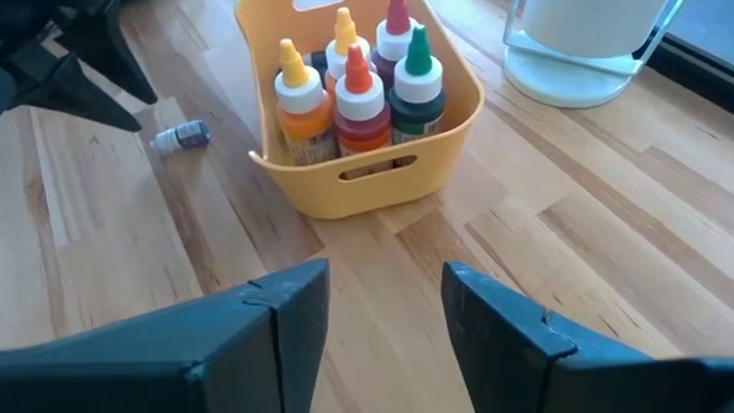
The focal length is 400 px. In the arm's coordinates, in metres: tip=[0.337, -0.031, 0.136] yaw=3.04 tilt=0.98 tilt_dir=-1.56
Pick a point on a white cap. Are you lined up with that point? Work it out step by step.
White cap: pixel (417, 89)
Going straight down, the gripper lands at: (413, 388)
Gap right in the image ≈ 0.018 m
Gap up in the image ≈ 0.139 m
Image right, in the arm's axes = (cos(yaw), sin(yaw)) = (cos(3.04), sin(3.04)) = (-0.995, 0.101)
Image up, in the arm's axes = (-sin(yaw), cos(yaw)) = (-0.101, -0.995)
Move = gap right · image right + gap up · image up = 0.018 · (-0.995, 0.101) + 0.139 · (-0.101, -0.995) = (-0.032, -0.136) m
Goal = tip + move = (0.337, -0.031) + (-0.032, -0.136) = (0.305, -0.167) m
Length of the move = √((-0.032)² + (-0.136)²) = 0.140 m
Lined up (within 0.02 m)? 0.140 ≥ 0.02, so no
